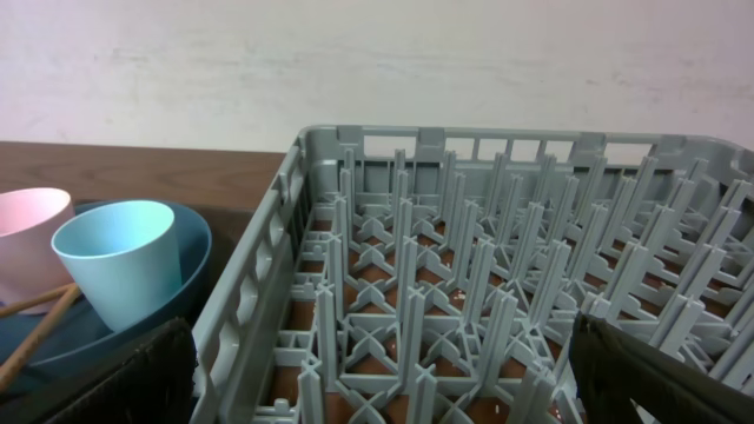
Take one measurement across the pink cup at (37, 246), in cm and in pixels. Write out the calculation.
Real size ≈ 8.6 cm
Opposite edges: (37, 189), (37, 295)
Size in the image = 295 - 189 = 106 px
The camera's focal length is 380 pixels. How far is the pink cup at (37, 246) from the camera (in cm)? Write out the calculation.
Depth = focal length × real size / size in the image = 380 × 8.6 / 106 = 30.8 cm
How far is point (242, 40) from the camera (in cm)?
53.2
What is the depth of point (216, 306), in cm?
19.3
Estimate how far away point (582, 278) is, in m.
0.339
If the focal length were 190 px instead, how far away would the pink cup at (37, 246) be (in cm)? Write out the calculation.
Depth = focal length × real size / size in the image = 190 × 8.6 / 106 = 15.4 cm
